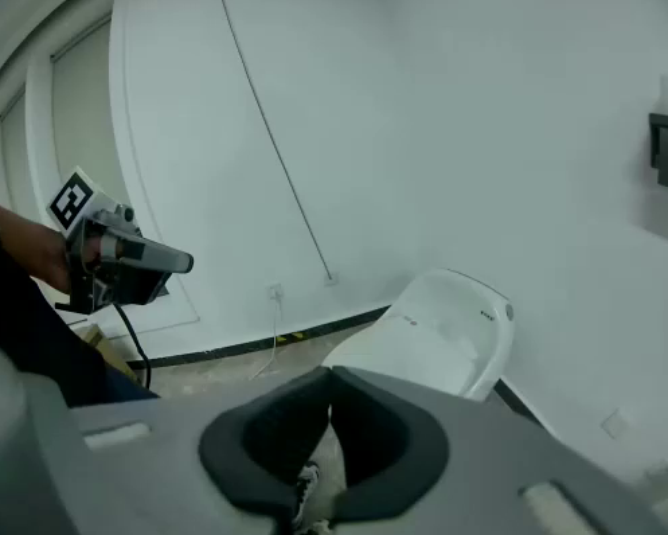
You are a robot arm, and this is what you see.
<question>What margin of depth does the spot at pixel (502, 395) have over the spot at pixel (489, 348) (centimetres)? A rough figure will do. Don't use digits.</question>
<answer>Twenty-five centimetres.</answer>
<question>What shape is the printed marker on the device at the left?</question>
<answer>The printed marker is square.</answer>
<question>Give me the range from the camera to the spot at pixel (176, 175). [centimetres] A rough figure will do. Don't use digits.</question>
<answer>Eighty-four centimetres.</answer>
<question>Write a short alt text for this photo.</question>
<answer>A view past dark gripper fingers into a white-walled room, with a person's arm and a handheld device on the left.</answer>
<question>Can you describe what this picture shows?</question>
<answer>Seen from above a grey device with black gripper fingers, a white room holds a white, smooth, curved object near the corner, while a person at the left holds a device bearing a black-and-white marker.</answer>
